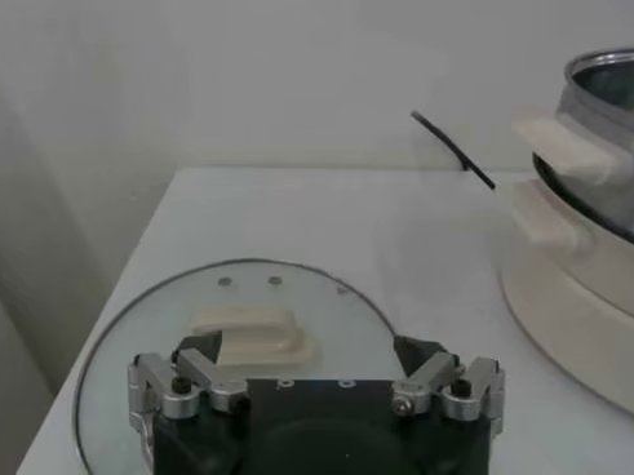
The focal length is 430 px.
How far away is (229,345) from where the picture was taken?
340 mm

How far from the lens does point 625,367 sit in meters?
0.34

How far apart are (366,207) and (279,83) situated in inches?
8.27

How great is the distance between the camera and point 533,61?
0.58 m

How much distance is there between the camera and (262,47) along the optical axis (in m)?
0.56

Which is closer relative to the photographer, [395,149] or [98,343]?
[98,343]

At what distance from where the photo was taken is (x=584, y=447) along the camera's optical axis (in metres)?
0.33

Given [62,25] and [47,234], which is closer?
[62,25]

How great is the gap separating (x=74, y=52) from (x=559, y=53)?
0.65 metres

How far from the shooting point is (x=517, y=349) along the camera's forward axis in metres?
0.41

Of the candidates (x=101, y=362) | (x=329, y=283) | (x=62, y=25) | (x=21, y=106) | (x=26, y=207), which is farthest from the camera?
(x=26, y=207)

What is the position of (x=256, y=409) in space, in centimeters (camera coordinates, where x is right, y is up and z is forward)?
(-2.2, -6.1, 14.9)

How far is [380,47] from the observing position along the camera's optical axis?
567mm

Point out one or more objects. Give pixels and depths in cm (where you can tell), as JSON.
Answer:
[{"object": "steamer", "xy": [633, 143], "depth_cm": 28.7}, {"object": "glass lid", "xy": [169, 311]}]

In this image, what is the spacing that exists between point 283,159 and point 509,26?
1.138 ft

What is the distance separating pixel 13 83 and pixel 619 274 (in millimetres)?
735

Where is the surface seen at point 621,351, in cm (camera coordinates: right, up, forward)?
(23.1, -8.7, 33.7)

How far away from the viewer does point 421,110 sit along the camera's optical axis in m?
0.62
